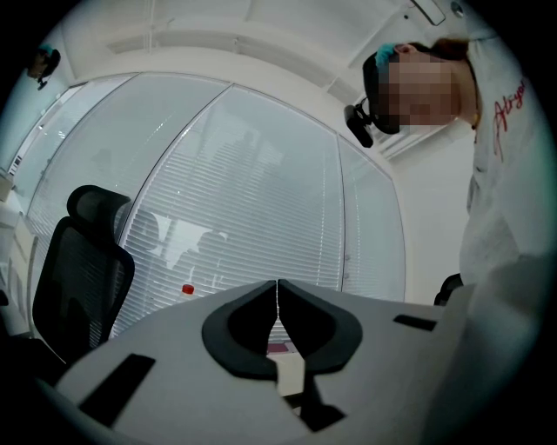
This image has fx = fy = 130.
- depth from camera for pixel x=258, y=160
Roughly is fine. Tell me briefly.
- I'd estimate 688 millimetres.
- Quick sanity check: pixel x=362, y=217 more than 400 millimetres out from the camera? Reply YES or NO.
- YES
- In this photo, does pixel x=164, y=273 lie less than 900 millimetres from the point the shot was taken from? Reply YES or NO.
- YES
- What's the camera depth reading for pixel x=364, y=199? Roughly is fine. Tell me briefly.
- Looks like 994 millimetres.
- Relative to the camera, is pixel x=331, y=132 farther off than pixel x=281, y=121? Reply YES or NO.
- YES
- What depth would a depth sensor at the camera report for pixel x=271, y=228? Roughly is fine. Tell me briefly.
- The depth is 615 millimetres.
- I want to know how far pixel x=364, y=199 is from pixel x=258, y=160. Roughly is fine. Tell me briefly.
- The distance is about 912 millimetres.
